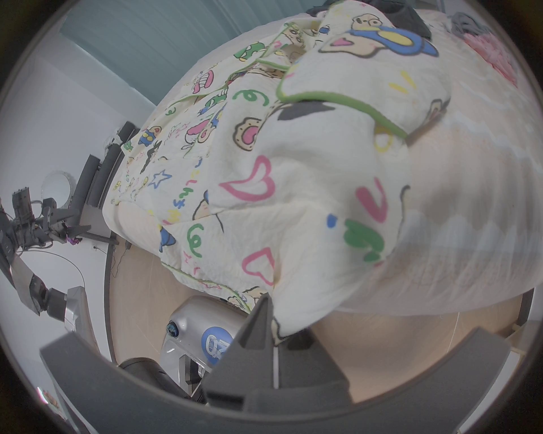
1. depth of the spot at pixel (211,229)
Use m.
Approx. 0.087 m.
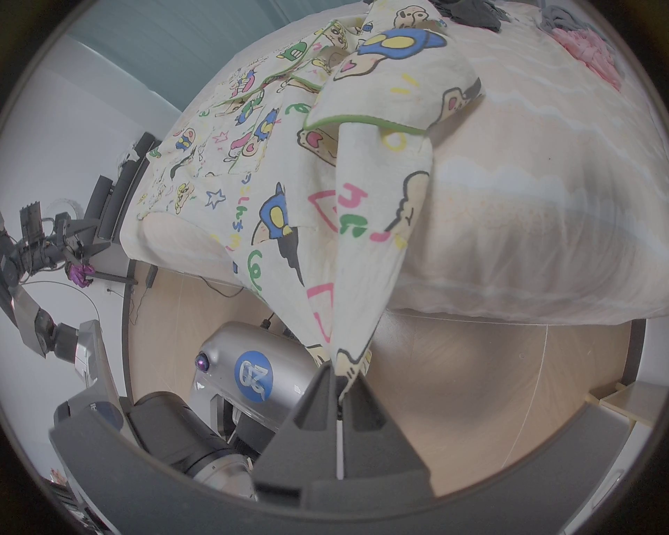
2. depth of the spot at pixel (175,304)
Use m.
Approx. 0.854 m.
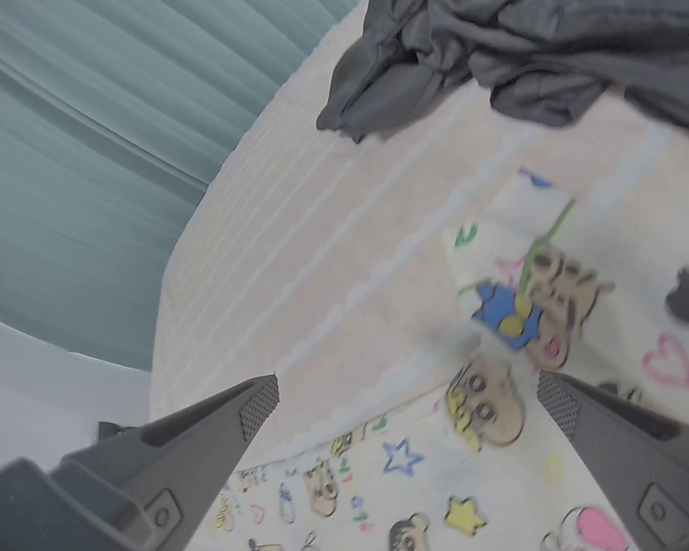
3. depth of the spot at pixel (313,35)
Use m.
Approx. 0.941 m.
